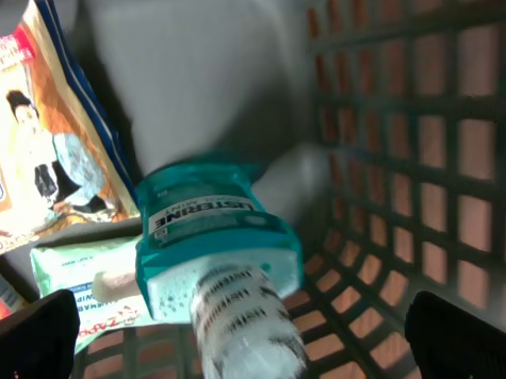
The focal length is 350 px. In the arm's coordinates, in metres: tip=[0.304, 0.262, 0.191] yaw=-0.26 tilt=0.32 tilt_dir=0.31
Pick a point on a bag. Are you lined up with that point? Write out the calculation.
Bag: pixel (11, 162)
Where the gripper would land: (205, 236)
Error right in the picture ≈ -0.093 m
Error up in the picture ≈ 0.018 m
Picture right, in the arm's axes = (cos(yaw), sin(yaw)) = (cos(-0.26), sin(-0.26)) = (0.966, -0.257)
Picture up, in the arm's axes = (-sin(yaw), cos(yaw)) = (0.257, 0.966)
Move = error right × picture right + error up × picture up = -0.093 × (0.966, -0.257) + 0.018 × (0.257, 0.966) = (-0.085, 0.041) m
Goal = tip + move = (0.304, 0.262) + (-0.085, 0.041) = (0.219, 0.303) m
Length of the move = √((-0.085)² + 0.041²) = 0.094 m
Lined up (within 0.02 m)? 0.094 ≥ 0.02, so no
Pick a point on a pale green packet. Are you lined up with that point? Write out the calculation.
Pale green packet: pixel (65, 265)
Where the gripper would land: (205, 236)
Error right in the picture ≈ -0.079 m
Error up in the picture ≈ -0.058 m
Picture right, in the arm's axes = (cos(yaw), sin(yaw)) = (cos(-0.26), sin(-0.26)) = (0.966, -0.257)
Picture up, in the arm's axes = (-sin(yaw), cos(yaw)) = (0.257, 0.966)
Move = error right × picture right + error up × picture up = -0.079 × (0.966, -0.257) + (-0.058) × (0.257, 0.966) = (-0.091, -0.036) m
Goal = tip + move = (0.304, 0.262) + (-0.091, -0.036) = (0.213, 0.226) m
Length of the move = √((-0.091)² + (-0.036)²) = 0.098 m
Lined up (within 0.02 m)? 0.098 ≥ 0.02, so no
